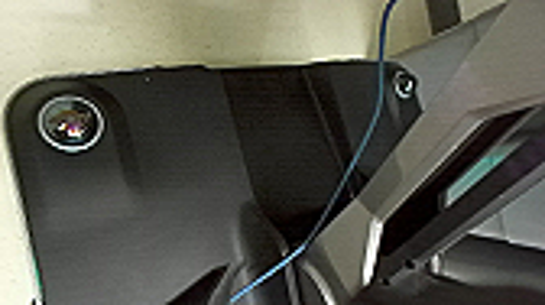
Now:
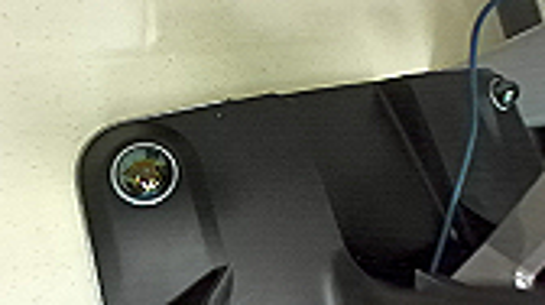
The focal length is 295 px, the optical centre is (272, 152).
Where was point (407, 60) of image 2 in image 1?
[344, 50]
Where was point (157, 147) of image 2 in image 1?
[84, 101]
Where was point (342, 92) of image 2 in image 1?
[269, 71]
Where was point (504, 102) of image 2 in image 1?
[406, 91]
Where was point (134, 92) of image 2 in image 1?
[72, 56]
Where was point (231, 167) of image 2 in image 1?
[156, 125]
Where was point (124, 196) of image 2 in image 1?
[50, 141]
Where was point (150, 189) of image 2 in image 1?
[75, 137]
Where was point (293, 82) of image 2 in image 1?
[236, 61]
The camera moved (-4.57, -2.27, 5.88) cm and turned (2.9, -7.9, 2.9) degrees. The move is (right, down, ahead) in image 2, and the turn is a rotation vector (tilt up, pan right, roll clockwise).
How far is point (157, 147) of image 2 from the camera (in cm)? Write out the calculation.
In image 1: (84, 101)
Lens distortion: small
Without the rotation = (84, 101) rotated by (-2.9, 7.9, -2.9) degrees = (136, 127)
Parallax in x = 136 - 157 = -21 px
Pixels from centre = 136 - 272 = -136 px
Depth = (focal length × move right - pixels from centre × move ahead) / parallax = (295 × (-4.57) - (-136) × 5.88) / (-21) = (-1348.15 - (-799.68)) / (-21) = -548.47 / (-21) = 26.1 cm
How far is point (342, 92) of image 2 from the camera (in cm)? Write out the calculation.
In image 1: (269, 71)
Lens distortion: small
Without the rotation = (269, 71) rotated by (-2.9, 7.9, -2.9) degrees = (306, 86)
Parallax in x = 306 - 342 = -36 px
Pixels from centre = 306 - 272 = 34 px
Depth = (focal length × move right - pixels from centre × move ahead) / parallax = (295 × (-4.57) - 34 × 5.88) / (-36) = (-1348.15 - 199.92) / (-36) = -1548.07 / (-36) = 43.0 cm
